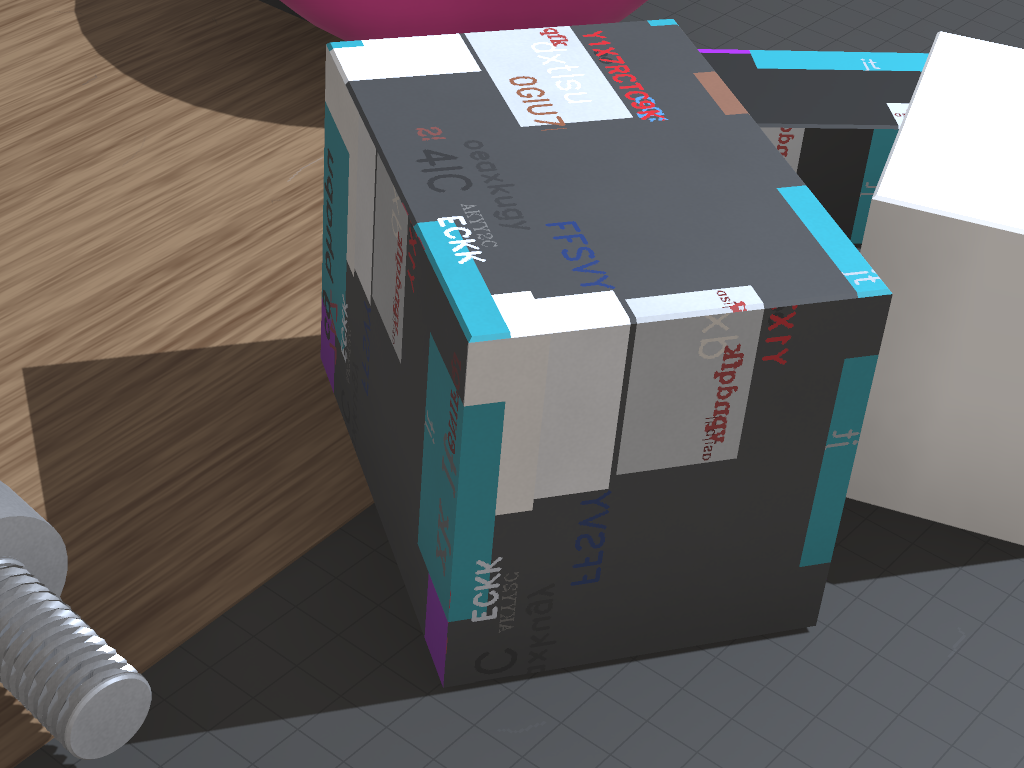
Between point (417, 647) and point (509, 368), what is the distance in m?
0.09

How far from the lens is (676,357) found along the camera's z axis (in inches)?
14.32

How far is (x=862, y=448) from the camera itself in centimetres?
45.2

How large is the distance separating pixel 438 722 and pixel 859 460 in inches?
4.96

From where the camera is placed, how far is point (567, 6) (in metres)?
0.58

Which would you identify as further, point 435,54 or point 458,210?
point 435,54

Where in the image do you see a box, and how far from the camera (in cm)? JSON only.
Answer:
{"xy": [586, 343], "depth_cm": 35.5}

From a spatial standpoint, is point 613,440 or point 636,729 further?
point 636,729

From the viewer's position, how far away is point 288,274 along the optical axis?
1.709 ft

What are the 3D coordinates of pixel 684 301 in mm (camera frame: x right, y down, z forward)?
(33, -16, 362)

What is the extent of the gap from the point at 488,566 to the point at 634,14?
1.099 ft

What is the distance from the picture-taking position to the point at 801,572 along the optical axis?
0.41 metres

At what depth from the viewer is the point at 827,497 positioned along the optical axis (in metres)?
0.40

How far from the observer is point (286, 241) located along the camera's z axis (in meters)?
0.53

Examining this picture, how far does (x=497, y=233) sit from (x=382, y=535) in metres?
0.09

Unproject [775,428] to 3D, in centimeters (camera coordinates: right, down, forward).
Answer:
(5.3, 0.9, 38.3)

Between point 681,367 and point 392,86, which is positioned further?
point 392,86

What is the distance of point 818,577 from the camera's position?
0.41 metres
